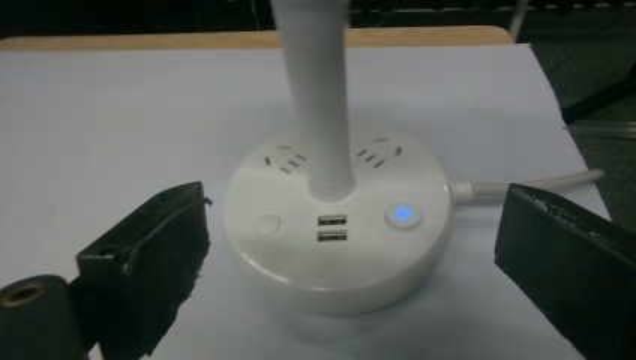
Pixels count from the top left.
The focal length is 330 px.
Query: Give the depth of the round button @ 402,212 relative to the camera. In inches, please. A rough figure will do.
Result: approx. 6 in
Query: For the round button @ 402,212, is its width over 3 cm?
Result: no
